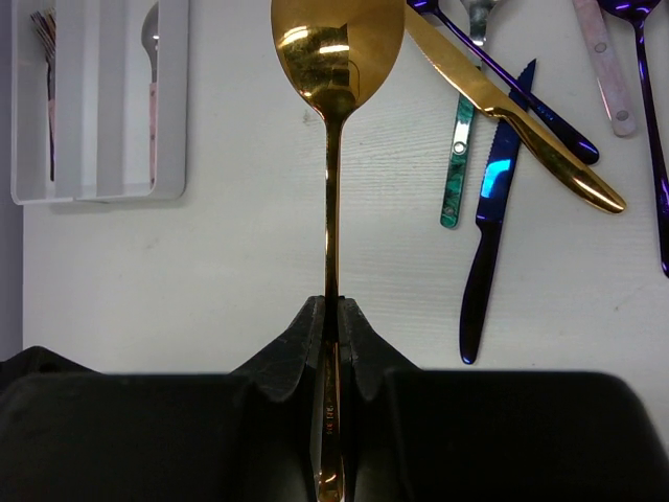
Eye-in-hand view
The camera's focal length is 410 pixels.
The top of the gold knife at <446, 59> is 17 mm above the table.
